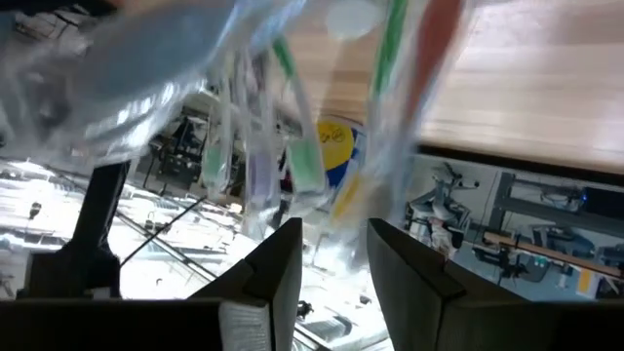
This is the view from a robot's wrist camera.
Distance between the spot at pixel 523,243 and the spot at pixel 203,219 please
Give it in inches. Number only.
162.9
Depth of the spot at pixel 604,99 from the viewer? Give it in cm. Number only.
28.1
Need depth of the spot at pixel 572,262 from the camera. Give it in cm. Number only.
294.1
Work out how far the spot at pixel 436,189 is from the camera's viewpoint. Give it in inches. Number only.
153.8
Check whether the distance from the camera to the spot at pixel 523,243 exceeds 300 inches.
no
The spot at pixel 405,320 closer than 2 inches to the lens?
no
